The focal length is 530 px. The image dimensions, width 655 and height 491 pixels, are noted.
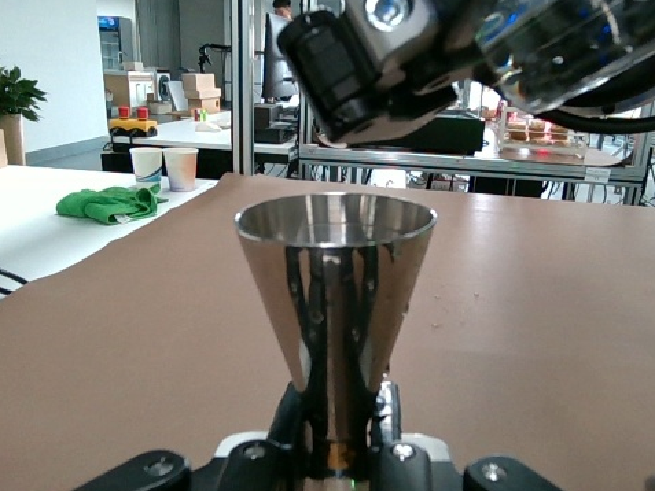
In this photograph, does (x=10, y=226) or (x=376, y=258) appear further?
(x=10, y=226)

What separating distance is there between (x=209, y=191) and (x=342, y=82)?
39.69 inches

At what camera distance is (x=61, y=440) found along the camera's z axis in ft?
1.312

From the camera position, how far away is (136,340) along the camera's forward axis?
1.773 feet

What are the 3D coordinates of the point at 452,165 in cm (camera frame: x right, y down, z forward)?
(42.7, -27.4, 177.9)

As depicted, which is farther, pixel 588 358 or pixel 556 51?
pixel 588 358

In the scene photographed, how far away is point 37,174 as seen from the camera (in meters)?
1.285

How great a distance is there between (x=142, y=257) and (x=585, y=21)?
2.315ft

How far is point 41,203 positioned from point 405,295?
1084 mm

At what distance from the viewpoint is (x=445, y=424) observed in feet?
1.381

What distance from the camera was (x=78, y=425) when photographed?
41.7 centimetres

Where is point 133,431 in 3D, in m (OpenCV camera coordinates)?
(-0.143, 0.138, 0.411)

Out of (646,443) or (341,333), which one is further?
(646,443)

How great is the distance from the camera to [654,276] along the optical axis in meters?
0.745

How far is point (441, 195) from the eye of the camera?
120.5cm

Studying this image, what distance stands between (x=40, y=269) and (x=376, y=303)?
72.6 cm

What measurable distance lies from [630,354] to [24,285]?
27.16 inches

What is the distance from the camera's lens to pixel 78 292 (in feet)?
2.117

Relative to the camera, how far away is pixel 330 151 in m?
1.833

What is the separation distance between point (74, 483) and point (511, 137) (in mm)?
1983

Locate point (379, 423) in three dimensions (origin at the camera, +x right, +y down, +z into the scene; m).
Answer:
(0.014, 0.046, 0.137)

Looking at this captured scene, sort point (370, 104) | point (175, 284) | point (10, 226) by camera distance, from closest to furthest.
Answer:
1. point (370, 104)
2. point (175, 284)
3. point (10, 226)

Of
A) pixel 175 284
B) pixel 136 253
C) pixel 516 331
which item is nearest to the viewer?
pixel 516 331
